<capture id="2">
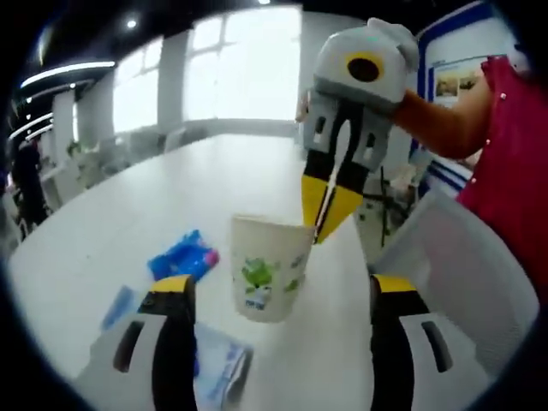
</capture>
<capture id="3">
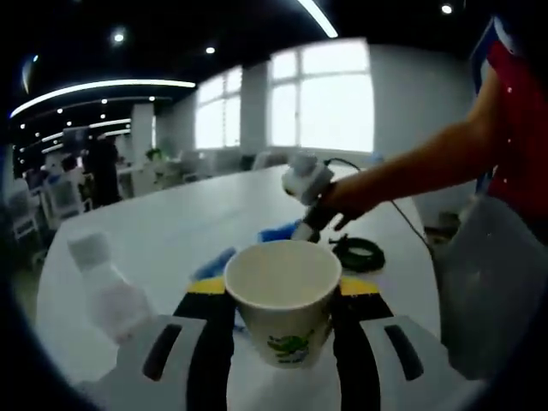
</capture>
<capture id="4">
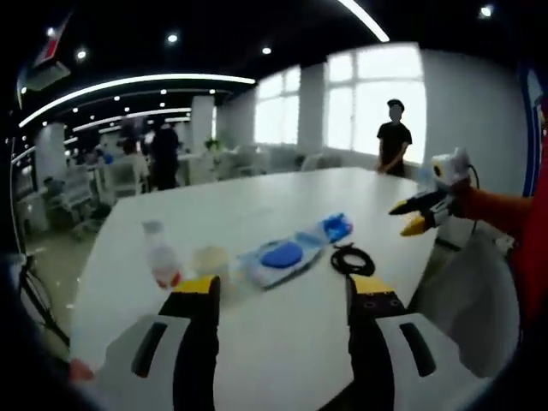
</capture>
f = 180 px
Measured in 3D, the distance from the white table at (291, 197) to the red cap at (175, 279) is 0.7 meters.
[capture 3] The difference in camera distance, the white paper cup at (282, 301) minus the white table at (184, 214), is -0.5 meters.
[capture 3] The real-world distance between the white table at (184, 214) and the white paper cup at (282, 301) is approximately 0.6 meters.
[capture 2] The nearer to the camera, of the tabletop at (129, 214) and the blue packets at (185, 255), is the blue packets.
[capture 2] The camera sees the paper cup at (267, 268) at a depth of 0.1 meters.
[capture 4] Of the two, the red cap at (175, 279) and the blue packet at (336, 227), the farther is the blue packet.
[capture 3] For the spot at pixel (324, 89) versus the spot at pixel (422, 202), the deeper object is the spot at pixel (324, 89).
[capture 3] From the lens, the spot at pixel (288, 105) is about 2.7 meters away.
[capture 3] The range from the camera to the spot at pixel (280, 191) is 0.8 meters.
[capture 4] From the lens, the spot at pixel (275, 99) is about 3.8 meters away.
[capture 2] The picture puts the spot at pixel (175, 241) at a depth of 0.3 meters.
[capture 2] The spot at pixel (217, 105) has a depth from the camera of 2.3 meters.
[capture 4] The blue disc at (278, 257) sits 0.4 meters from the camera.
